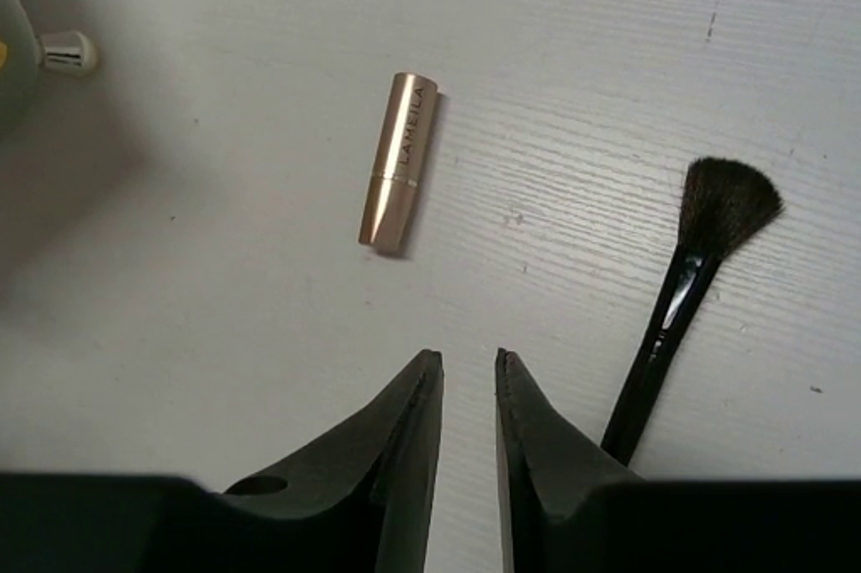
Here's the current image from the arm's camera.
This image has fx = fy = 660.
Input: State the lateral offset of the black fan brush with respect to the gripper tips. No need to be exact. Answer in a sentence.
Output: Relative to the jaws, the side-to-side position of the black fan brush is 10 centimetres to the right.
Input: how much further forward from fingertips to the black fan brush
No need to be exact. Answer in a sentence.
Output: The approach-axis offset between the TCP and the black fan brush is 11 centimetres.
